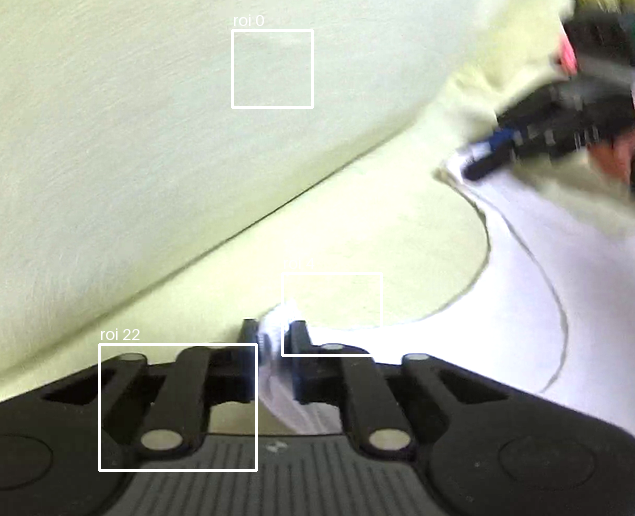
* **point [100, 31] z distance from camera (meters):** 0.10
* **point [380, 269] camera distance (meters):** 0.22
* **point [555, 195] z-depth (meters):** 0.29
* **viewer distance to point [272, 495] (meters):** 0.05
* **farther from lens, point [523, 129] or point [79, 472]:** point [523, 129]
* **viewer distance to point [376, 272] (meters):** 0.21
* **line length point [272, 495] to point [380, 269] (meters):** 0.18
